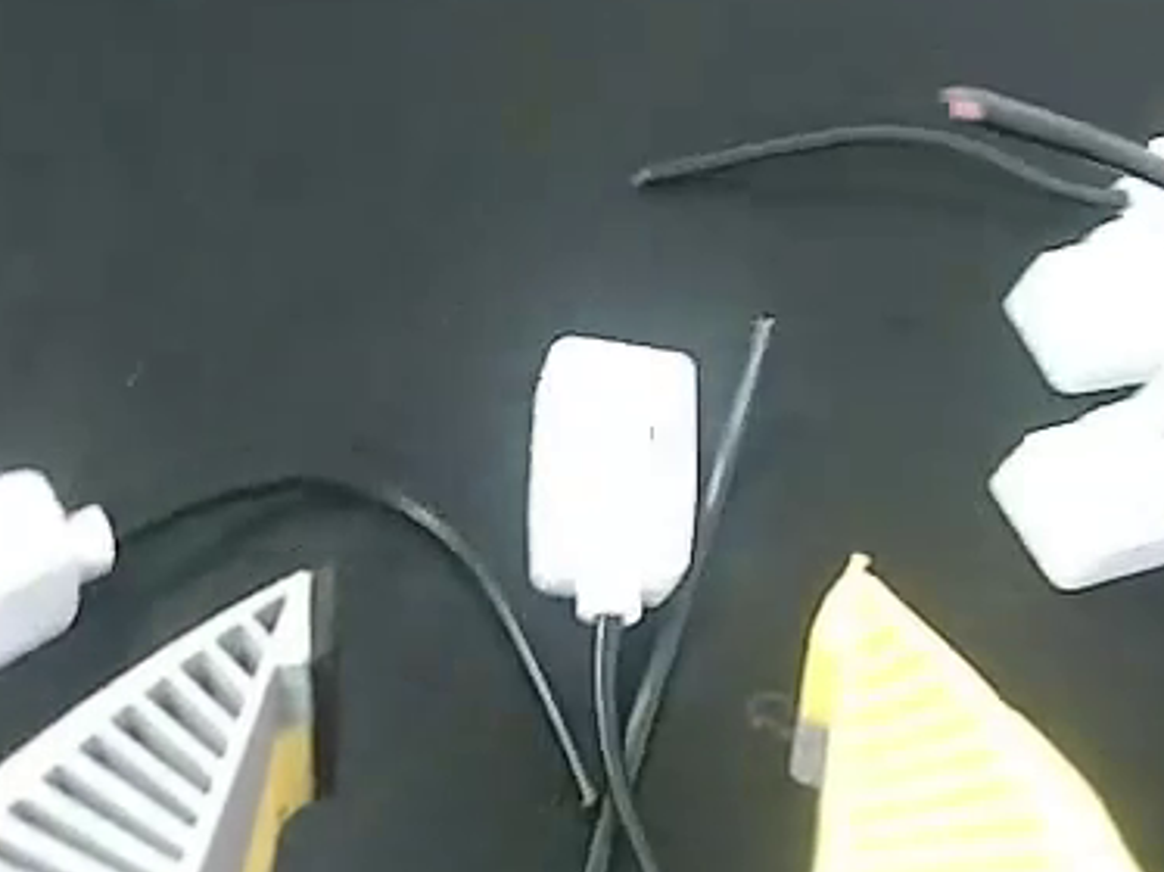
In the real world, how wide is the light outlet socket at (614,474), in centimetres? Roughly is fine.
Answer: 3 cm wide.
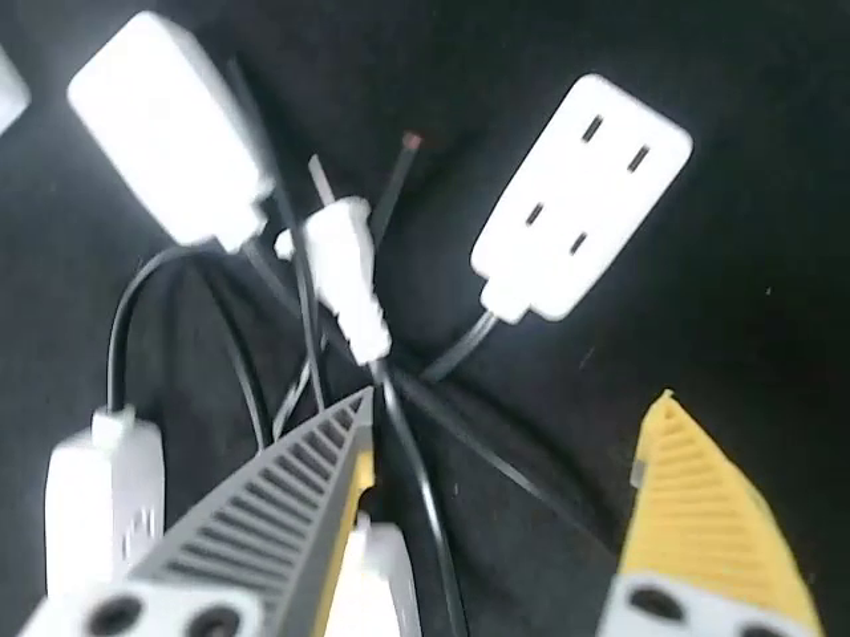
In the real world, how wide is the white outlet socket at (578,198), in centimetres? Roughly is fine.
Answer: 3 cm wide.
